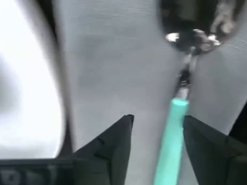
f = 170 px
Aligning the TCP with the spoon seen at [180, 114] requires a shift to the right.
